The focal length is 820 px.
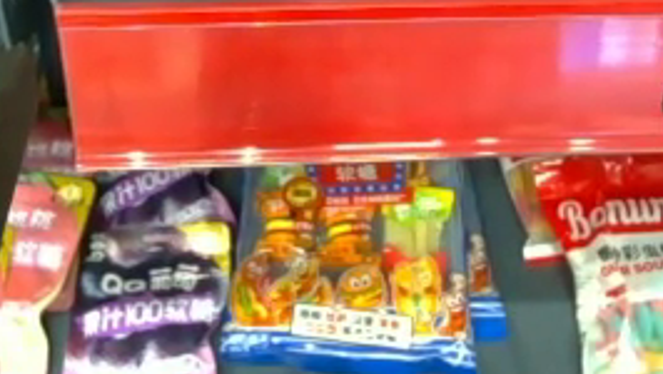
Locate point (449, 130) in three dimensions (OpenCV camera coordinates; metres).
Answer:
(0.027, -0.013, 0.187)

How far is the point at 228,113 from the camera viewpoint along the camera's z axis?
0.179 meters

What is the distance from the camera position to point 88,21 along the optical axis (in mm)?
163

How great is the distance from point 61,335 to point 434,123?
15.42 inches

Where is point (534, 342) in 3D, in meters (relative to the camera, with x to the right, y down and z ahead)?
(0.123, 0.094, 0.518)

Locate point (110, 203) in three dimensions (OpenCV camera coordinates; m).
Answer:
(-0.149, 0.010, 0.553)

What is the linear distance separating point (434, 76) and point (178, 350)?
360mm

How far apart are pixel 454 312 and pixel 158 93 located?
1.160ft

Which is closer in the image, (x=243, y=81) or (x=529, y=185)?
(x=243, y=81)

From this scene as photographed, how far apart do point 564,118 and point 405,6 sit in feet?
0.154

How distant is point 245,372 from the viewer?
0.494 metres

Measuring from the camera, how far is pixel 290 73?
0.174 meters

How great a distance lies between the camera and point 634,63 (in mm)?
181

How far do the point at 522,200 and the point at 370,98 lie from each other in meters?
0.400

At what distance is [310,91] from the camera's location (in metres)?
0.177

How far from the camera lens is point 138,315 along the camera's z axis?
1.675ft

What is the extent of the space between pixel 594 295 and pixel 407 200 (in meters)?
0.127

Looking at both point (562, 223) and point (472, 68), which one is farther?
point (562, 223)

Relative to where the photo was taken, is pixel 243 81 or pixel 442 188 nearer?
pixel 243 81

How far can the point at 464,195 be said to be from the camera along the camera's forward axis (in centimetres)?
55.4

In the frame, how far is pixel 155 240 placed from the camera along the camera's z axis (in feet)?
1.755
